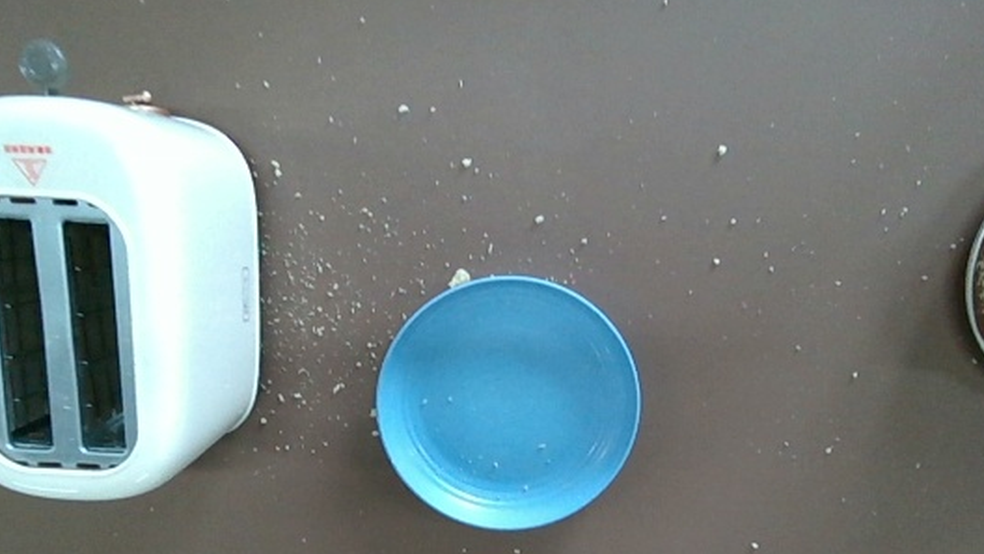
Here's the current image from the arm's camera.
**Question:** Quick check: the blue plate seen at (507, 383) wider than 9.1 cm?
**Answer:** yes

**Question:** Report the depth value at the white toaster seen at (94, 224).
**Answer:** approximately 37.9 cm

